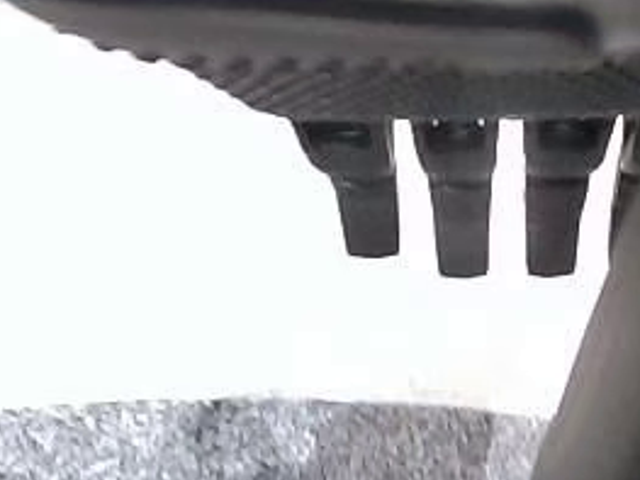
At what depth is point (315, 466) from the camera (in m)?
0.47

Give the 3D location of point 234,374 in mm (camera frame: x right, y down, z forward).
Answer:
(-52, 86, 493)

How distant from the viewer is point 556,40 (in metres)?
0.05

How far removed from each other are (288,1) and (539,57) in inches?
0.75

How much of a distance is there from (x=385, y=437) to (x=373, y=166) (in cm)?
34.3

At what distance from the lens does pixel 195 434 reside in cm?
48.3

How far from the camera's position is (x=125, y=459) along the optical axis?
483 mm

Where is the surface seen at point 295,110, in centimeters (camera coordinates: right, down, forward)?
(-0.3, -1.7, 10.3)

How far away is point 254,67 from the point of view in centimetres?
8.2

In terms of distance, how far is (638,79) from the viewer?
0.245 feet

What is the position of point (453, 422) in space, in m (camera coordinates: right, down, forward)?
(0.085, 0.120, 0.470)

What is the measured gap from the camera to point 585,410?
63mm

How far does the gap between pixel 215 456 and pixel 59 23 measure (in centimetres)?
44.0

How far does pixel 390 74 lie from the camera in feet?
0.28

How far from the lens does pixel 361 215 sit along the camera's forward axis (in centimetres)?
17.9
